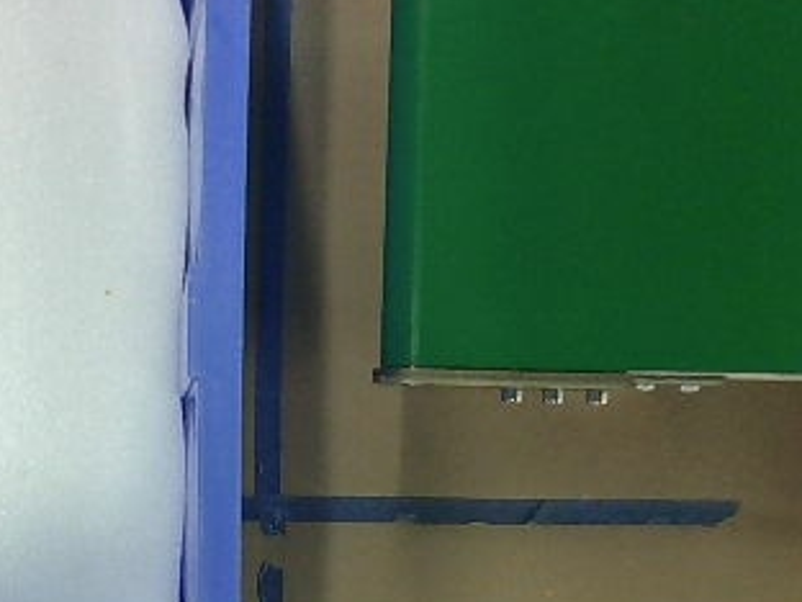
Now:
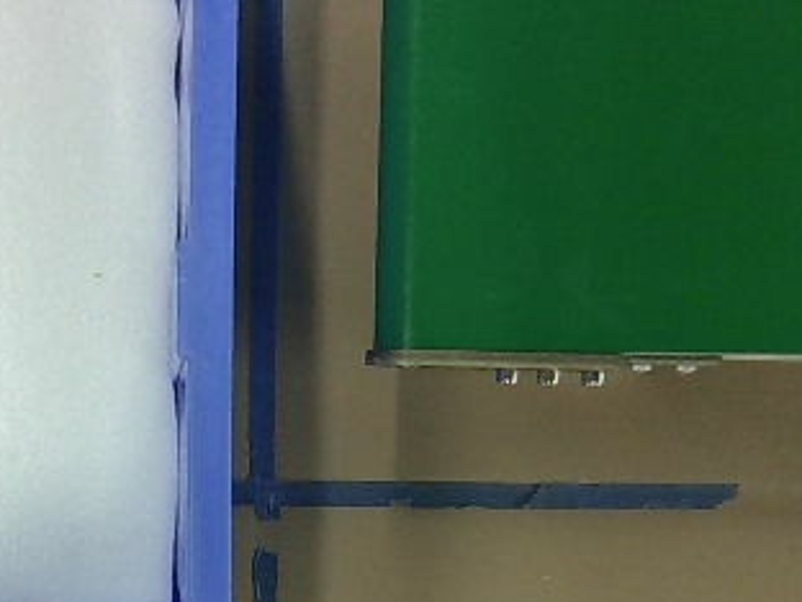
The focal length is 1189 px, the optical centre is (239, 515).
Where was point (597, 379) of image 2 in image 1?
[601, 398]
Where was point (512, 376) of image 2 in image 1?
[517, 395]
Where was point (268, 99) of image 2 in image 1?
[276, 119]
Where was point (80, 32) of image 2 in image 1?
[91, 53]
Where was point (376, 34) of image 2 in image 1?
[383, 56]
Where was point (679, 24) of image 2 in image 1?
[683, 48]
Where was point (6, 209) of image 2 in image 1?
[17, 228]
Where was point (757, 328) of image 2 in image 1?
[759, 348]
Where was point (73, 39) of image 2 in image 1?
[84, 61]
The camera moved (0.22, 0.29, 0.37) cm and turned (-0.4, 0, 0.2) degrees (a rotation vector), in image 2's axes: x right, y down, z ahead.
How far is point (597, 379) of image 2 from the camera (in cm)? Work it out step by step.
Same point in image 1: (601, 398)
Lens distortion: small
Corrected for the turn = (601, 398) rotated by (0.4, 0, -0.2) degrees = (601, 388)
Disparity in y = 388 − 379 = 9 px, too small to triangulate
Depth ≈ 42.4 cm
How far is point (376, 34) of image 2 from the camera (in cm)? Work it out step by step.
Same point in image 1: (383, 56)
Lens distortion: small
Corrected for the turn = (383, 56) rotated by (0.4, 0, -0.2) degrees = (382, 46)
Disparity in y = 46 − 34 = 12 px
Pixels from centre = 46 − 515 = -469 px
Depth = (focal length × move down − pixels from centre × move ahead) ÷ disparity = (1189 × 0.29 − (-469) × 0.37) ÷ 12 = (344.81 − (-173.53)) ÷ 12 = 518.34 ÷ 12 = 43.2 cm
